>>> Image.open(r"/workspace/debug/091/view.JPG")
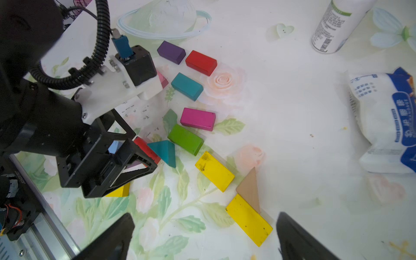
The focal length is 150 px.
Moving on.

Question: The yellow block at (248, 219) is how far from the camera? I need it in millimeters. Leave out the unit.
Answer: 200

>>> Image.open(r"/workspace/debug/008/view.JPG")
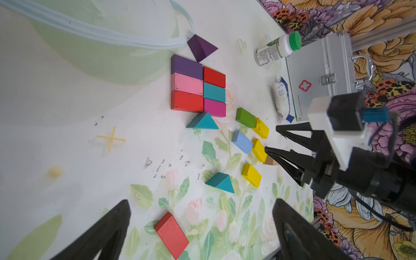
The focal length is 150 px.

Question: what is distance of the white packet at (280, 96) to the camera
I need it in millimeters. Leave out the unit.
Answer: 451

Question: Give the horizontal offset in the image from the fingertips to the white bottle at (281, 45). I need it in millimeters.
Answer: right: 198

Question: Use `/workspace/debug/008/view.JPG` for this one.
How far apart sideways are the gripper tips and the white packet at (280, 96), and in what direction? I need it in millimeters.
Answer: right: 238

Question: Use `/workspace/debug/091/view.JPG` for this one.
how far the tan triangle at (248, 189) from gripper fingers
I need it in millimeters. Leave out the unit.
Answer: 120

